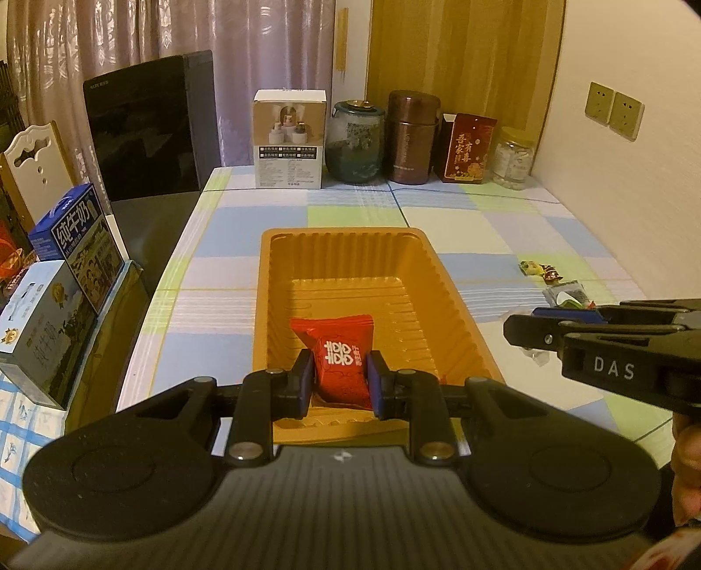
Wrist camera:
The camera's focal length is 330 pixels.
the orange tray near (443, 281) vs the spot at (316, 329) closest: the spot at (316, 329)
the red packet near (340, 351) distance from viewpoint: 15 cm
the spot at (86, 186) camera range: 64 cm
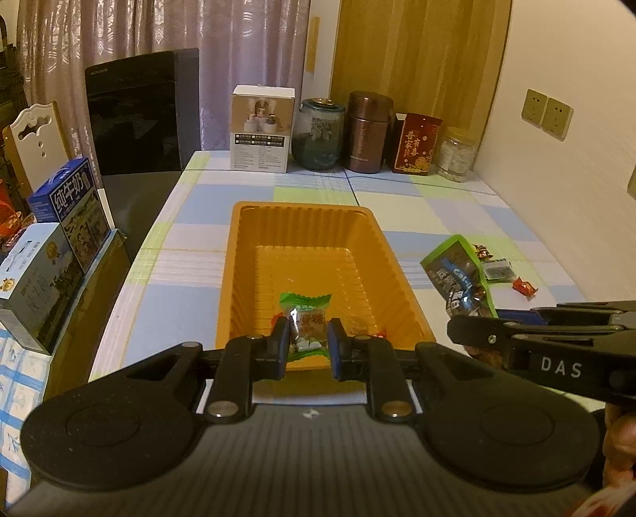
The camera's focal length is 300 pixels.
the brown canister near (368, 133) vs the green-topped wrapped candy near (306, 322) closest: the green-topped wrapped candy
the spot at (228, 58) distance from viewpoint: 126 cm
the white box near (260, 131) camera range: 60 cm
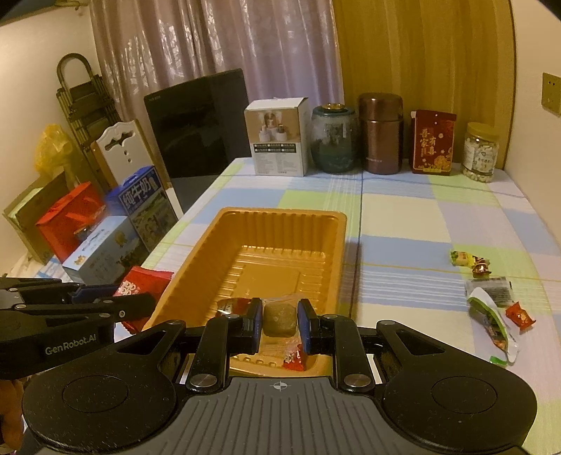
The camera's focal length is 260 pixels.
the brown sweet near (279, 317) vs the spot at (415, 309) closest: the brown sweet near (279, 317)
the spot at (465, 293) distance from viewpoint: 31 cm
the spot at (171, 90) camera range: 76 cm
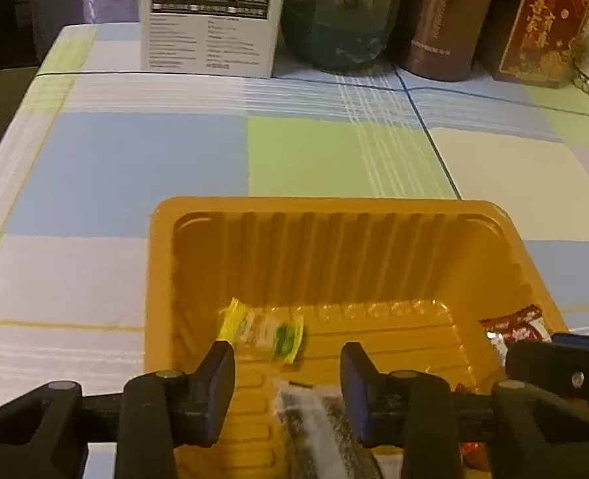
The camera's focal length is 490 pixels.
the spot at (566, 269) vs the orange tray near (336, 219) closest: the orange tray near (336, 219)
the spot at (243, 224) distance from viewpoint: 26 cm
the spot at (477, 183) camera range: 41 cm
